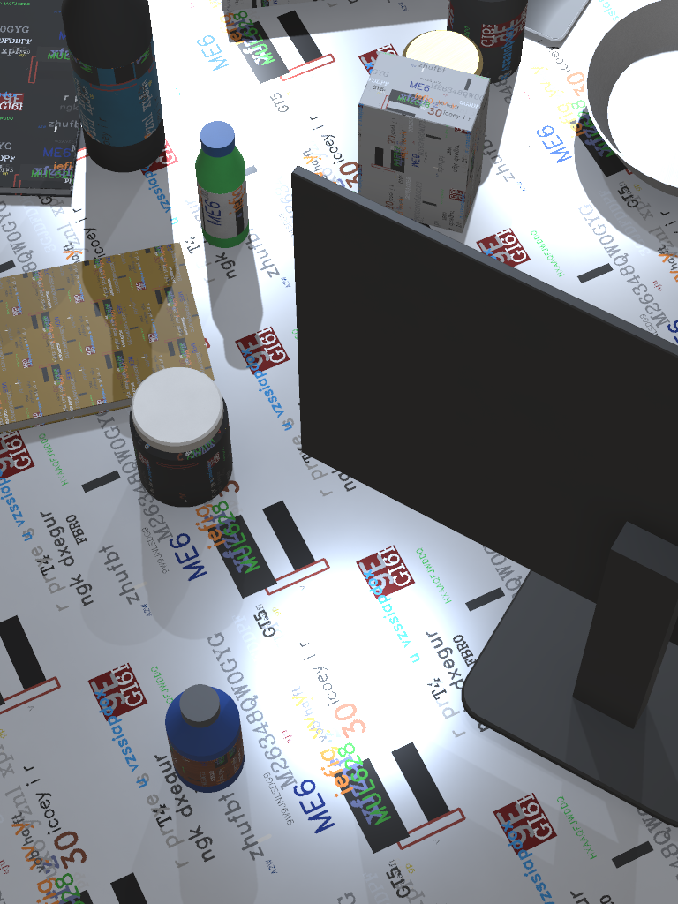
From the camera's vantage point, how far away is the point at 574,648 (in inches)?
65.17

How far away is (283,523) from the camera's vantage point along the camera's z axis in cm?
172.3

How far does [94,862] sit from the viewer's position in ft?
5.180

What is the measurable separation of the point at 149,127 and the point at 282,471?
0.359 meters

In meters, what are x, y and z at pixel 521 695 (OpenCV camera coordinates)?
(0.147, 0.197, 1.636)

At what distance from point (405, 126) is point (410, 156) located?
0.133 ft

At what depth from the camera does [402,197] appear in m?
1.848

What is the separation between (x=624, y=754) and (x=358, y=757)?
0.212 meters

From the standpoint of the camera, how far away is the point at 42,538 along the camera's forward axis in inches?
67.58

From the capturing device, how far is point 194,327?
1.800 meters

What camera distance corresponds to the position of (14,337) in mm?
1796

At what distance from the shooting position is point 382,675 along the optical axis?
1.655 m

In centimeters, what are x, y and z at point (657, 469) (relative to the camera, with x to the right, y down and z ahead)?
(21.0, 1.1, 133.5)

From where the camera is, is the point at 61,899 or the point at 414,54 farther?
the point at 414,54

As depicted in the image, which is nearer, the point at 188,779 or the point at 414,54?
the point at 188,779

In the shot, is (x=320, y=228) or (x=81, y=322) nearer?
(x=320, y=228)

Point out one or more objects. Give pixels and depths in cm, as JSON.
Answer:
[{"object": "jar", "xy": [181, 437], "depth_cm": 163.8}, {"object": "bottle", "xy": [222, 186], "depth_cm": 177.8}]

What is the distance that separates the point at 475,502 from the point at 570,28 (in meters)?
0.661
